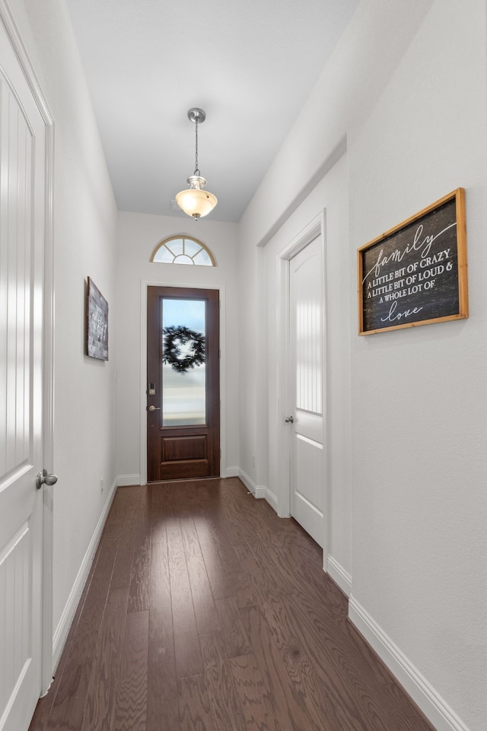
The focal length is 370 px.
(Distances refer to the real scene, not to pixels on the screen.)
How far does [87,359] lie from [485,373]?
2.13 metres

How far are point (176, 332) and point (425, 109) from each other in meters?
3.20

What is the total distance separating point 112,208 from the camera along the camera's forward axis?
3.53 m

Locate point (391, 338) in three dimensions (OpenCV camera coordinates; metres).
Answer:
(0.62, -0.11, 1.54)

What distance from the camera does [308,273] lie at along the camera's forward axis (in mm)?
2686

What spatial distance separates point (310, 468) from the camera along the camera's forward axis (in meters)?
2.70

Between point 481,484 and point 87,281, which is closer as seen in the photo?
point 481,484

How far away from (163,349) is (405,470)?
10.2 ft

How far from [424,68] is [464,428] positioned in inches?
51.0

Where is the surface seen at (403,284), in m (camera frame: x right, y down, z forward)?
(0.63, -0.32, 1.46)

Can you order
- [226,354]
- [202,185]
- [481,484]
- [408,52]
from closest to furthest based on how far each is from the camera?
[481,484] < [408,52] < [202,185] < [226,354]

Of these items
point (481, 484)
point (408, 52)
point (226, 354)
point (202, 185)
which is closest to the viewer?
point (481, 484)

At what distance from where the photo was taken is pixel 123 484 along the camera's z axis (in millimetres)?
3967

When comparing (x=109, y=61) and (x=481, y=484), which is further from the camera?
(x=109, y=61)

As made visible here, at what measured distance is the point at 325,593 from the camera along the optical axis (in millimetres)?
2020

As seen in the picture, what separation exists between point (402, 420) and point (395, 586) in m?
0.68

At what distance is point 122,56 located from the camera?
2.08 metres

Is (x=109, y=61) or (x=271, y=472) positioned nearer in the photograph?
(x=109, y=61)

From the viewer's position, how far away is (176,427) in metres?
4.13

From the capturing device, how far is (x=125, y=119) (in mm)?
2600

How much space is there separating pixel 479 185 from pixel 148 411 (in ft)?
11.7

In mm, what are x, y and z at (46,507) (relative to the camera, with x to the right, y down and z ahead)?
(-768, 555, 1438)

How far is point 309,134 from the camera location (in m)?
2.36
